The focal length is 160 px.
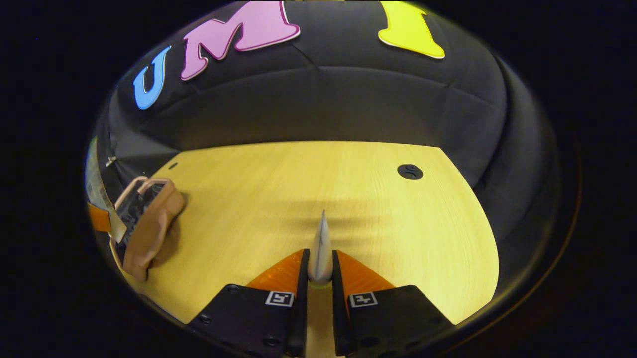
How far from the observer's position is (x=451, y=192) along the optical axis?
0.237m

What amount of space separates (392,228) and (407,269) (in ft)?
0.239

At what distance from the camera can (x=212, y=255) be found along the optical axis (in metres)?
0.183

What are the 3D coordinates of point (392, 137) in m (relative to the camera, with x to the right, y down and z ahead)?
(0.194, -0.137, 0.379)

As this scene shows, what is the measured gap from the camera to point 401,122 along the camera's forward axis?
33.3cm

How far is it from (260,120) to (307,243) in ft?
1.226

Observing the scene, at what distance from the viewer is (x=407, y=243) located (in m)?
0.180

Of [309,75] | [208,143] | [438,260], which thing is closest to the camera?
[438,260]

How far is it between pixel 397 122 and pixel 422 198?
224 millimetres

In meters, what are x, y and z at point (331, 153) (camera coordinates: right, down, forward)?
(0.028, -0.081, 0.378)

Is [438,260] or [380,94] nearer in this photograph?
[438,260]

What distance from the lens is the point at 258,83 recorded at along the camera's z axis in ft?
0.937

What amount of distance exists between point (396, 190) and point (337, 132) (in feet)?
0.770

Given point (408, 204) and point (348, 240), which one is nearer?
point (348, 240)

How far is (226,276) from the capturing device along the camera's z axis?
0.516 ft

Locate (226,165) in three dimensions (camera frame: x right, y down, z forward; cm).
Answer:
(-26.5, -5.8, 39.7)

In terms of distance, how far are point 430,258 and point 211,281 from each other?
0.308 m

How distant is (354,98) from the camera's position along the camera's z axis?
0.999ft

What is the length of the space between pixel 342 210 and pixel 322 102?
10.83 inches

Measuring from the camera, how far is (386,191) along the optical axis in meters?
0.261

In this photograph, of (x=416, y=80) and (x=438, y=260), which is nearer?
(x=438, y=260)

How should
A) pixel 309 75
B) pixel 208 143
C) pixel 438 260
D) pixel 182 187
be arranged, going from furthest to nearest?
pixel 208 143 > pixel 182 187 > pixel 309 75 > pixel 438 260

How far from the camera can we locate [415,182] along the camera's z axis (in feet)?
0.886
